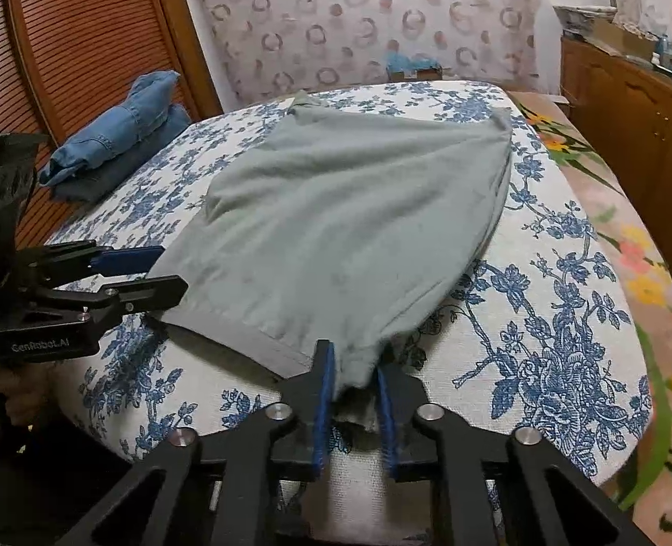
- Can you tell if the spot at (545, 214) is closer to the camera than the spot at (128, 199)? Write 1 for yes and 0 for no.
- 1
- Of the spot at (508, 159) and the spot at (120, 363), which has the smaller depth?
- the spot at (120, 363)
- Say the depth of the spot at (168, 121). Measure in centimeters.
- 47.5 centimeters
- What distance separates the spot at (545, 33) from the camera? Measure in centimeters.
- 127.5 centimeters
- What is the depth value of the spot at (415, 255)? Measure in centimeters.
- 15.6 centimeters
- Roughly how far is the spot at (120, 363) from the spot at (545, 214) in the actual scene? Measure in centimeters.
- 26.7 centimeters
